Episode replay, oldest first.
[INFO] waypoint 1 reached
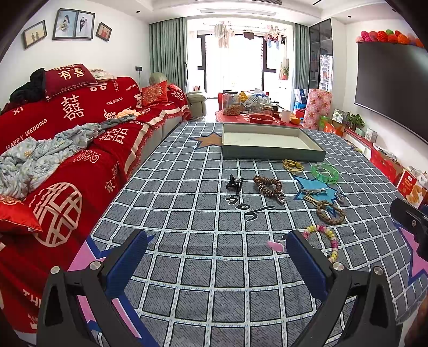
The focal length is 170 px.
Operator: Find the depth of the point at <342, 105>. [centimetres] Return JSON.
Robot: {"answer_cm": 209}
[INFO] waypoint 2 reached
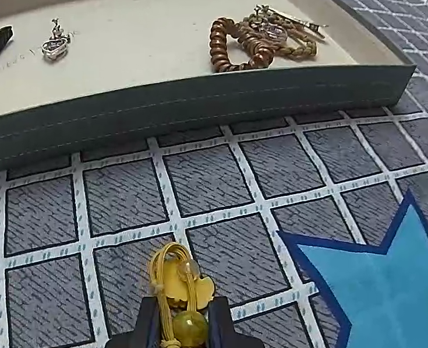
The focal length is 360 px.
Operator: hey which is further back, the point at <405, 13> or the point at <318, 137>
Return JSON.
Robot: {"answer": "point at <405, 13>"}
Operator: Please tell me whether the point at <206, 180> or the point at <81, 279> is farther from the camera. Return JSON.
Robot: {"answer": "point at <206, 180>"}
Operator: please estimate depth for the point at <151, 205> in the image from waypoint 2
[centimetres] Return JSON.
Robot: {"answer_cm": 15}
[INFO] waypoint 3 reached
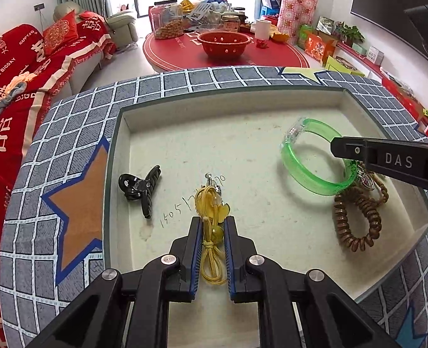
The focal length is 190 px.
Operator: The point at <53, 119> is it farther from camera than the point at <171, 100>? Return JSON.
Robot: {"answer": true}
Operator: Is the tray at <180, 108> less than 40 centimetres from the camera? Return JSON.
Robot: {"answer": true}
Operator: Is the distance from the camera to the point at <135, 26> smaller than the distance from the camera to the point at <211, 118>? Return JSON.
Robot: {"answer": false}
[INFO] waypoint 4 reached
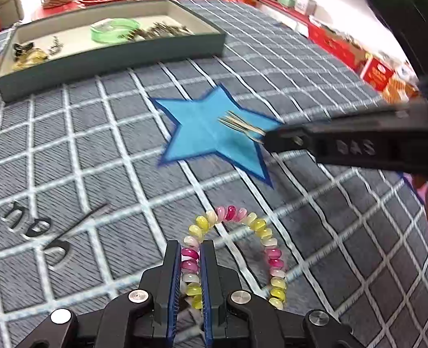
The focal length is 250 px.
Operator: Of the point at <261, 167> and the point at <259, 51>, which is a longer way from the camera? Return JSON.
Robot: {"answer": "point at <259, 51>"}
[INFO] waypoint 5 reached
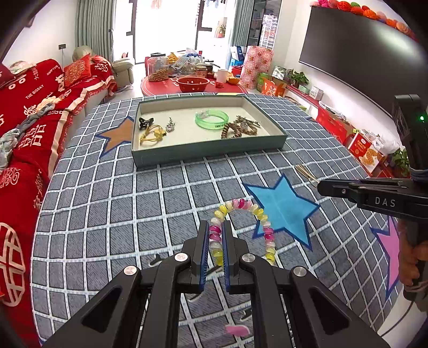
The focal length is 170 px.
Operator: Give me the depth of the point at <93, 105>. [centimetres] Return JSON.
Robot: {"answer_cm": 119}
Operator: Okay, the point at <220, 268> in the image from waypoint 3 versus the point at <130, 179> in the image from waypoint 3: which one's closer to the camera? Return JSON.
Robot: {"answer": "point at <220, 268> in the image from waypoint 3"}
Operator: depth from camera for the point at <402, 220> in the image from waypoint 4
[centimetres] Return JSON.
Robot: {"answer_cm": 20}
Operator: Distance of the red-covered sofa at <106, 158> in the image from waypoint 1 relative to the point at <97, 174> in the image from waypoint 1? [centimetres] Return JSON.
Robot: {"answer_cm": 14}
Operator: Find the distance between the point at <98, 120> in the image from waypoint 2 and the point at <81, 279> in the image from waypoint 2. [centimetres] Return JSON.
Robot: {"answer_cm": 7}
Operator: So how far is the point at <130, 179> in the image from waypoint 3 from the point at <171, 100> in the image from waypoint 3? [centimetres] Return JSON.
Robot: {"answer_cm": 9}
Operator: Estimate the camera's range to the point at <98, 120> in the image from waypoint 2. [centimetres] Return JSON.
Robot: {"answer_cm": 16}
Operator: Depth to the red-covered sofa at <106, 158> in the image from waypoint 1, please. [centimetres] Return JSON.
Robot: {"answer_cm": 79}
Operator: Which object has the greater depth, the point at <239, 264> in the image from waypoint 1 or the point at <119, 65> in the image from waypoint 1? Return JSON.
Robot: {"answer": "point at <119, 65> in the image from waypoint 1"}
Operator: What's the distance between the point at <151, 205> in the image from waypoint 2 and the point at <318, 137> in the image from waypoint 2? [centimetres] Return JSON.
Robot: {"answer_cm": 10}
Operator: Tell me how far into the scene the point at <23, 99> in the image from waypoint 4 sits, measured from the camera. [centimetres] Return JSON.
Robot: {"answer_cm": 21}
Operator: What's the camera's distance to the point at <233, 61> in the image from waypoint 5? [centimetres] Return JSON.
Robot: {"answer_cm": 257}
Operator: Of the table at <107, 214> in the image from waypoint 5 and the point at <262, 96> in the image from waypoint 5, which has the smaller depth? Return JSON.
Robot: {"answer": "table at <107, 214> in the image from waypoint 5"}
